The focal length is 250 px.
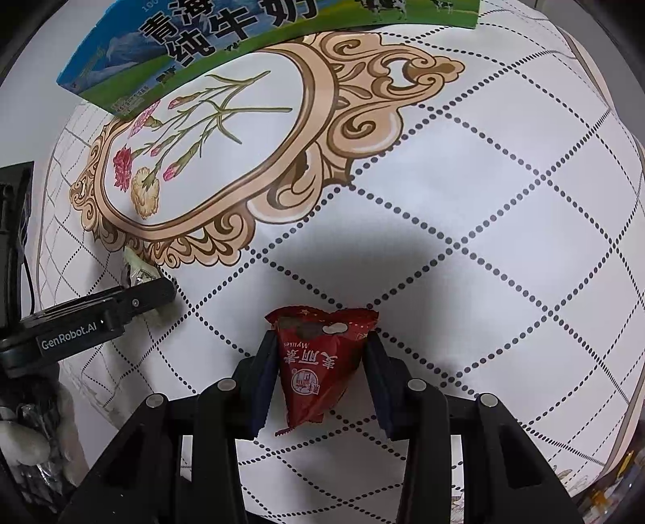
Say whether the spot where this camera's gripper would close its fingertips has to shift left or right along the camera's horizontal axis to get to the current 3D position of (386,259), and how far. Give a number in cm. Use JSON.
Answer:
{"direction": "right", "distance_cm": 3.1}

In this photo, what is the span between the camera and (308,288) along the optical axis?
131mm

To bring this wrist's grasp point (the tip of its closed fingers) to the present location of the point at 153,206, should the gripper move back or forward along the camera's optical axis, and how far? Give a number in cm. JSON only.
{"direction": "forward", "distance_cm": 3.5}

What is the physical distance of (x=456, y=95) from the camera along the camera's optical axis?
0.099 m

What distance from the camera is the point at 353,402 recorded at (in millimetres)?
120

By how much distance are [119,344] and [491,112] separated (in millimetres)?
357

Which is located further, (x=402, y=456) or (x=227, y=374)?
(x=227, y=374)

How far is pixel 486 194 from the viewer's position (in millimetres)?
102

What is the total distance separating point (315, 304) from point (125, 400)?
259 millimetres

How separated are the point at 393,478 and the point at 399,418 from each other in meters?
0.100

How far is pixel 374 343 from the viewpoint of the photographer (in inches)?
4.15

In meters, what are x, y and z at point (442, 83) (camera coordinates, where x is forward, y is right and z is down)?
(0.100, 0.071, -0.112)

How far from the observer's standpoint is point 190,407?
0.224 ft

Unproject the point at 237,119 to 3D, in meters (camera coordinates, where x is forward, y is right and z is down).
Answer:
(0.143, -0.058, -0.109)

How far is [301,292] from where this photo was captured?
0.132m

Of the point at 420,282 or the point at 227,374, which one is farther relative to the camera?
the point at 227,374

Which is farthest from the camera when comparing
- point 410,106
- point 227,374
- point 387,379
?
point 227,374

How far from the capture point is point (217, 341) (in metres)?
0.150

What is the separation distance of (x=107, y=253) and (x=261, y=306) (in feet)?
0.652

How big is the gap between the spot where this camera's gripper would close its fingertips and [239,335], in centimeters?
5.3

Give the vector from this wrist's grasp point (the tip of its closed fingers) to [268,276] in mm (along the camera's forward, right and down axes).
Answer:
(9, -31, -35)

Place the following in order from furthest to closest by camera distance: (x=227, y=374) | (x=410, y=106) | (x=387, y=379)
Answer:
(x=227, y=374) > (x=410, y=106) > (x=387, y=379)

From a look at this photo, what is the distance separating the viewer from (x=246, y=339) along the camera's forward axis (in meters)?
0.143

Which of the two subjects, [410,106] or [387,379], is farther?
[410,106]

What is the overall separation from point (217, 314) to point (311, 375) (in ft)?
0.269

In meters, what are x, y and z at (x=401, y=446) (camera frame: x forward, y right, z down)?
(0.112, 0.046, 0.098)

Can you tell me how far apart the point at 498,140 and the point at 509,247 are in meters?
0.059
